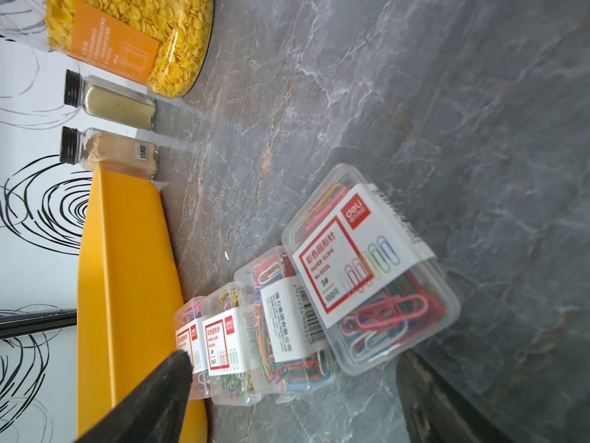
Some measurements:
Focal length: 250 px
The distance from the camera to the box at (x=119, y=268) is 9.1 inches.
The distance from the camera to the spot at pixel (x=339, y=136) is 5.4 inches.
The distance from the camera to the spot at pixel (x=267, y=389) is 5.5 inches.
